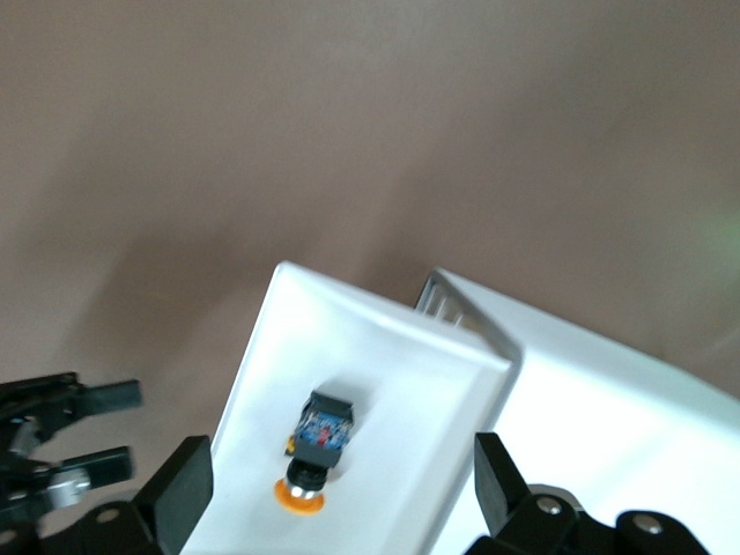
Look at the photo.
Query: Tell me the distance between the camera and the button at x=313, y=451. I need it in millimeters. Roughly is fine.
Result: 312 mm
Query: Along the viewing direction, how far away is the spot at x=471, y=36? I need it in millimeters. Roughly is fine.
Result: 479 mm
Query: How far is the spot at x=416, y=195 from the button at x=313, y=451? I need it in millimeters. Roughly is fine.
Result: 310 mm
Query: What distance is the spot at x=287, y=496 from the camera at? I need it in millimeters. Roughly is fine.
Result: 328 mm
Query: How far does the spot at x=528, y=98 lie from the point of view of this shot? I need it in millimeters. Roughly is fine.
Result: 497 mm
